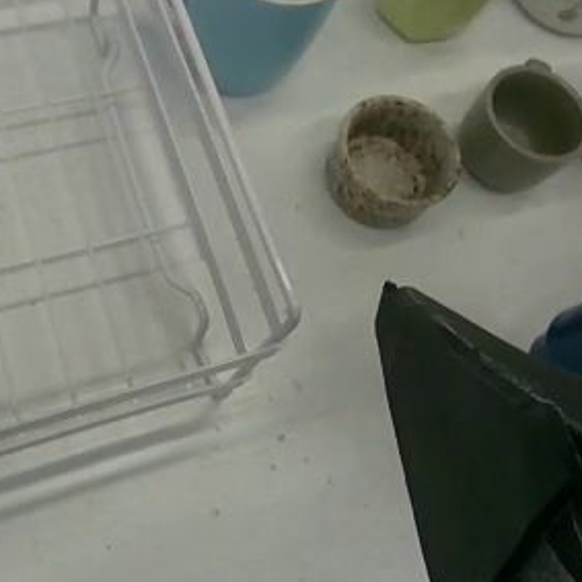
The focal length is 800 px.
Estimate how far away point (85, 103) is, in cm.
48.0
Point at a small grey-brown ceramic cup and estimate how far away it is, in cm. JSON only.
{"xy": [525, 126], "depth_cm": 50.6}
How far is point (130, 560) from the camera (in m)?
0.37
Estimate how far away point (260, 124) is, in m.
0.49
